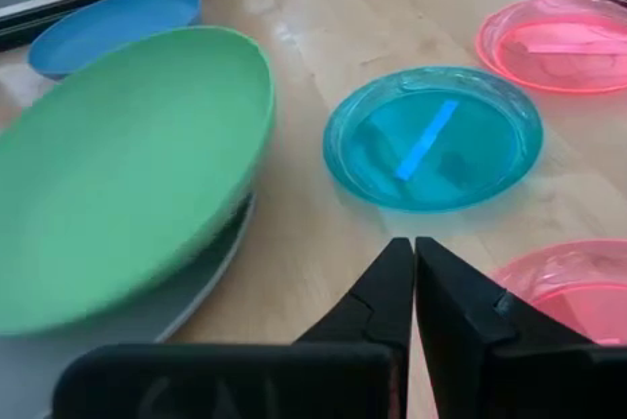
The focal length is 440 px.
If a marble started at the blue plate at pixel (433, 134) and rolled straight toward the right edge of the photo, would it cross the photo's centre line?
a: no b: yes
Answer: a
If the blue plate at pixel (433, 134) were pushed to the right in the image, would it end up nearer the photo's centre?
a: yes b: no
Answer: b
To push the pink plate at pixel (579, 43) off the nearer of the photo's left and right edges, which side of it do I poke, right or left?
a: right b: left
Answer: b
